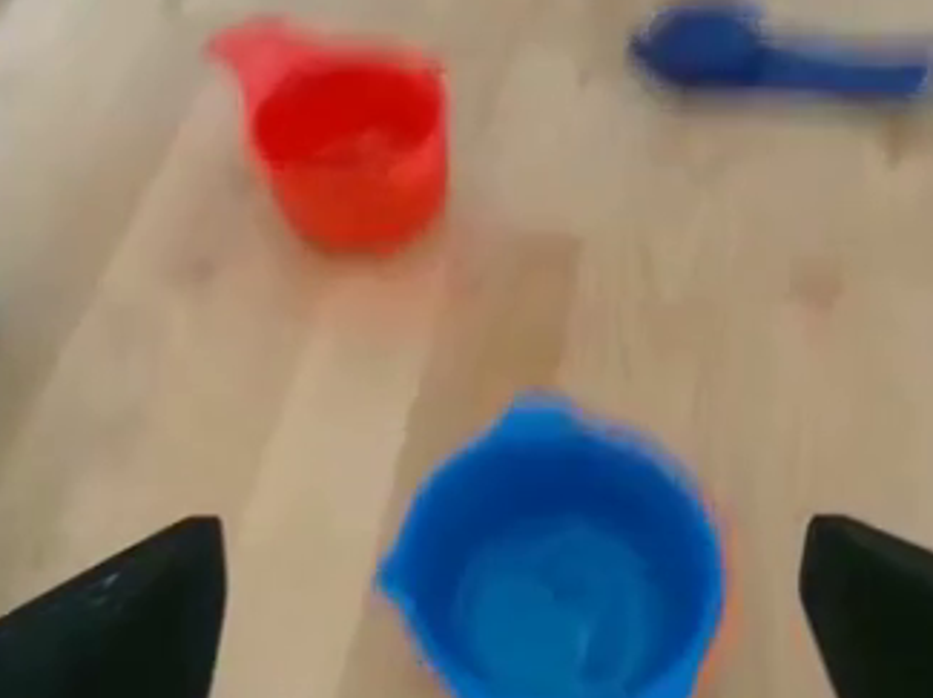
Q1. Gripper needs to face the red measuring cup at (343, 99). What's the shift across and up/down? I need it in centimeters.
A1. left 4.5 / up 4.4

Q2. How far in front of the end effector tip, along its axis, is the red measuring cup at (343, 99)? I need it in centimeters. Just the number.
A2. 28.4

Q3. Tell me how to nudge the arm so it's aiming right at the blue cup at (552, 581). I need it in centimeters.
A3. right 2.4 / down 8.3

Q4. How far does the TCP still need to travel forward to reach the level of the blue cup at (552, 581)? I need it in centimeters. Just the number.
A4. 13.6

